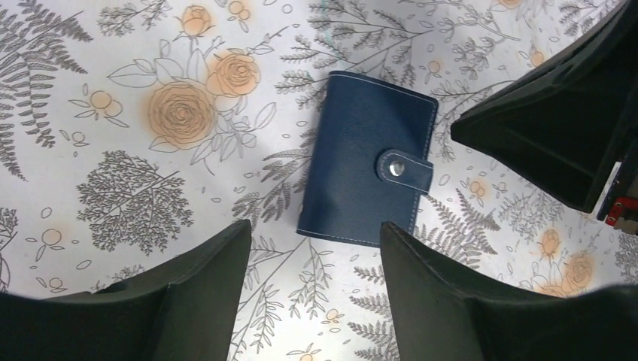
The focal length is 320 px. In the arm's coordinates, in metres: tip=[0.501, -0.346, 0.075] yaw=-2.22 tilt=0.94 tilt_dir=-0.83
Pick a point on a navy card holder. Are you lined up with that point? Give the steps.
Navy card holder: at (371, 168)
Spot straight below the gripper: (294, 217)
Offset right in the picture ≈ 0.046 m
Offset up in the picture ≈ 0.031 m
Picture right, in the arm's axes = (cos(yaw), sin(yaw)) = (cos(-2.22), sin(-2.22)) = (-0.605, -0.797)
Picture up, in the arm's axes = (-sin(yaw), cos(yaw)) = (0.797, -0.605)
Move = offset right × picture right + offset up × picture up = 0.046 × (-0.605, -0.797) + 0.031 × (0.797, -0.605) = (-0.003, -0.055) m
Goal = tip + move = (0.501, -0.346) + (-0.003, -0.055) = (0.498, -0.401) m
Distance to move = √((-0.003)² + (-0.055)²) = 0.055 m
Lined up (within 0.02 m)? 0.055 ≥ 0.02, so no
